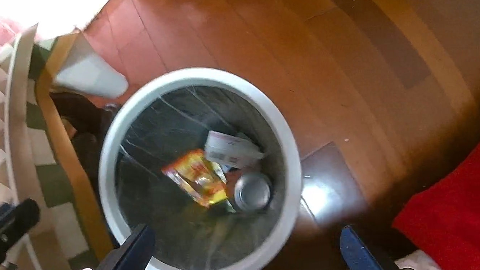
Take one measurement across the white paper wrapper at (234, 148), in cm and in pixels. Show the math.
Actual size ≈ 5.7 cm
Opposite edges: (230, 168), (237, 136)
Size in pixels = √((237 - 230)² + (168 - 136)²) = 33 px
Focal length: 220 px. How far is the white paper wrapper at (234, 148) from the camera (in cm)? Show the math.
Distance from the camera = focal length × actual size / size in pixels = 220 × 5.7 / 33 = 38.0 cm
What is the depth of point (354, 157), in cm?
44.3
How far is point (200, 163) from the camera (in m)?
0.381
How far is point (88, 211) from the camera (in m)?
0.279
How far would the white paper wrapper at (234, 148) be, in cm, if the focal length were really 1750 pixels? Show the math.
Distance from the camera = focal length × actual size / size in pixels = 1750 × 5.7 / 33 = 302.3 cm
